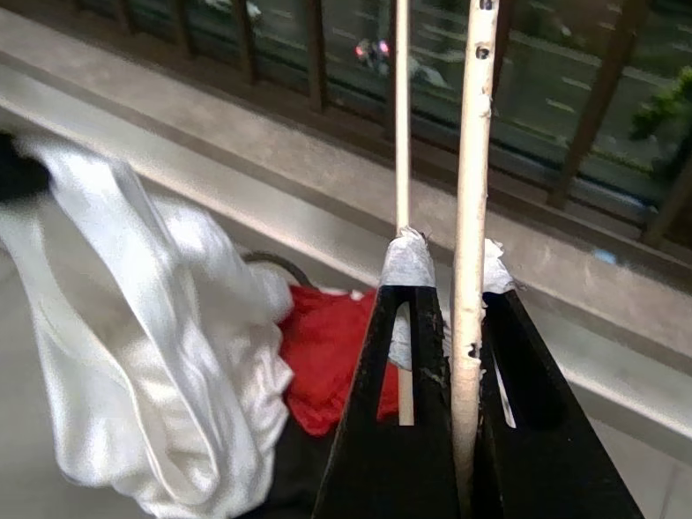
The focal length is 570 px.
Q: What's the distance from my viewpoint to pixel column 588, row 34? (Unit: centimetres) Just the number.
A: 61.1
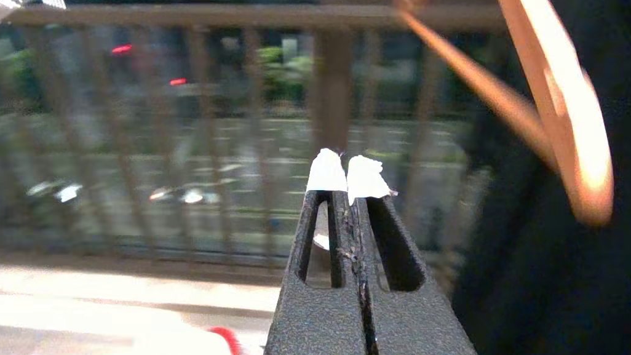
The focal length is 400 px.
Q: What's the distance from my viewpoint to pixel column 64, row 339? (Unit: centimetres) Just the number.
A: 139.8
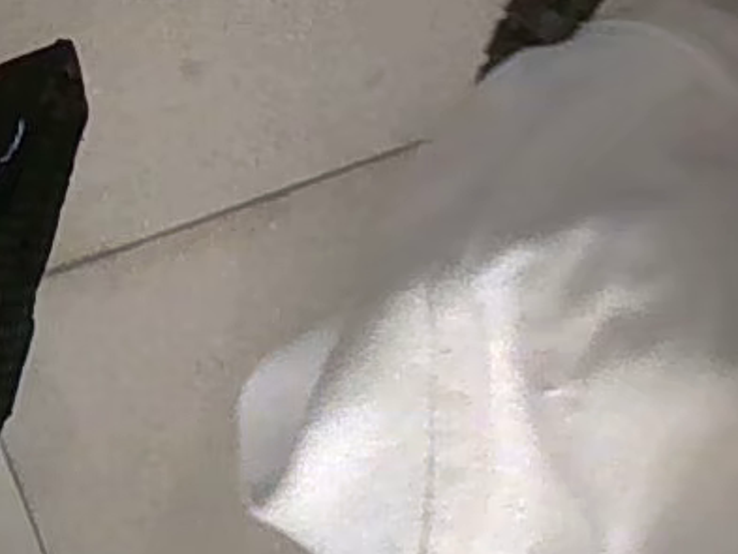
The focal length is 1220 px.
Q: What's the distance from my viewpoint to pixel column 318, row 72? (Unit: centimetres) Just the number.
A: 66.3
